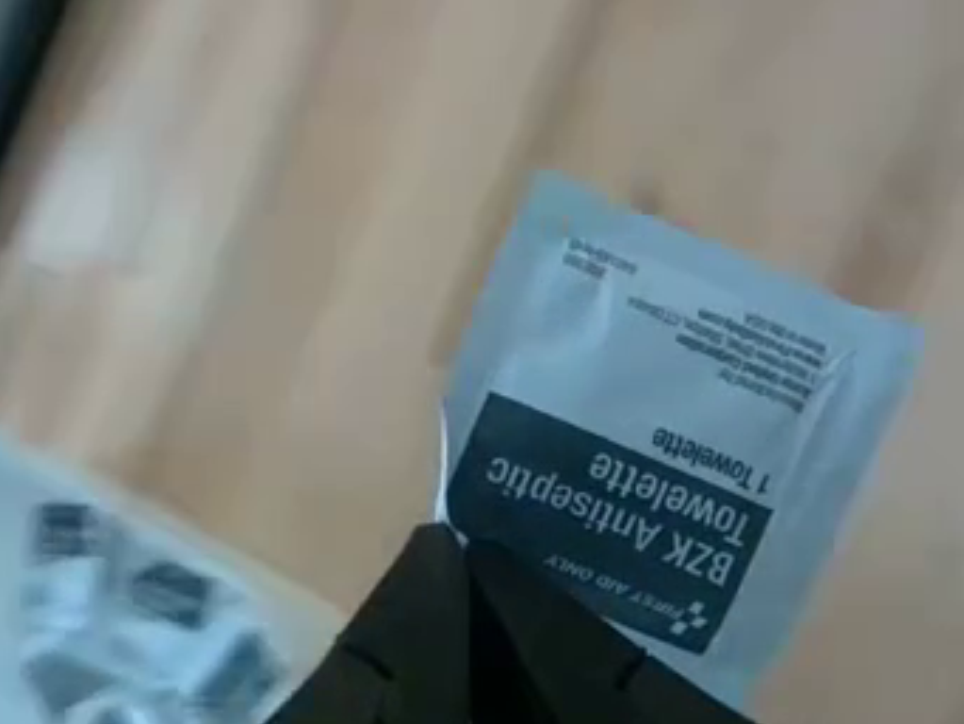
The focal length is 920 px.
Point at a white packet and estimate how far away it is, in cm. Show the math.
Position in the image: (674, 394)
Endpoints: (464, 347), (841, 522)
Size in the image = sqrt((841 - 464)**2 + (522 - 347)**2) = 416 px
Physical size ~ 4.8 cm
Depth = focal length * physical size / size in the image = 920 * 4.8 / 416 = 10.6 cm
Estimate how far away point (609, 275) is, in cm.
10.6
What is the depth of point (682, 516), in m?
0.10
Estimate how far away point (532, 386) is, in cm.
10.7
